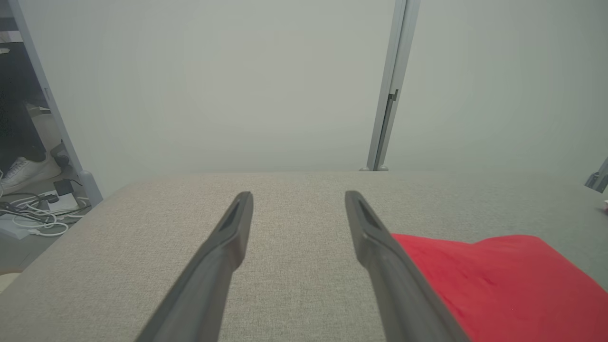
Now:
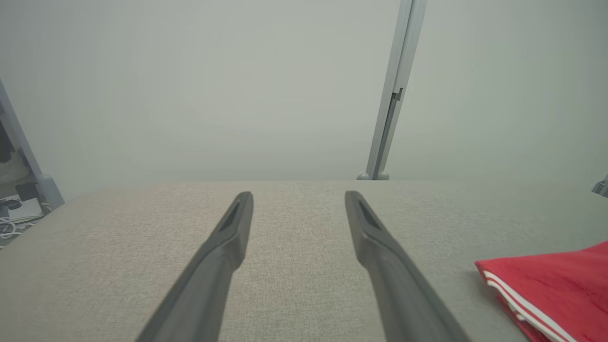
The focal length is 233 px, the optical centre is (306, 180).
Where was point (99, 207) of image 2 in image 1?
[148, 193]
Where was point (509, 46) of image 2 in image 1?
[496, 48]
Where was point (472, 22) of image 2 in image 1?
[460, 28]
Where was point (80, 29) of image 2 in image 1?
[118, 47]
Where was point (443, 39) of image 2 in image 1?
[434, 44]
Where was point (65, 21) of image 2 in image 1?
[105, 40]
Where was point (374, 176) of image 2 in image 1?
[374, 169]
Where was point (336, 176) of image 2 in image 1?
[340, 170]
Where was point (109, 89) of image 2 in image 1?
[141, 97]
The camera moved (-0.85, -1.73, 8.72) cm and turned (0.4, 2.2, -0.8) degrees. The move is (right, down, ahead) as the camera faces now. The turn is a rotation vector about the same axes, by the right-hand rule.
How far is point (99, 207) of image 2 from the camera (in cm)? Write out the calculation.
Match in image 1: (148, 193)
Lens distortion: too large to triangulate
Estimated depth ≈ 33.4 cm
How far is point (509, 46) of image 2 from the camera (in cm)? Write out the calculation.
Match in image 1: (496, 48)
Lens distortion: too large to triangulate
Estimated depth ≈ 63.2 cm
